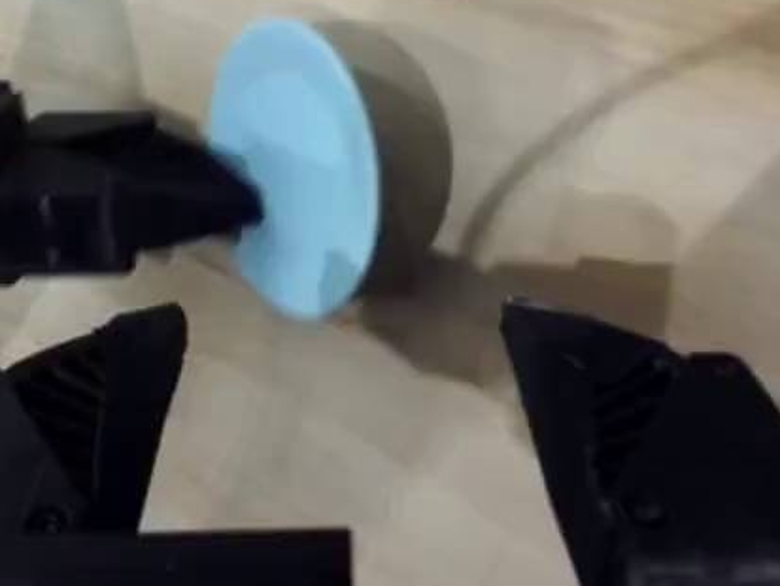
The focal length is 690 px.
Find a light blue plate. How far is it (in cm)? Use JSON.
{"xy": [288, 125], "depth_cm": 27.2}
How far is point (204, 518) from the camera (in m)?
0.355
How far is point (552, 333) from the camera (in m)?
0.163
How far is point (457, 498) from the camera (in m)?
0.285
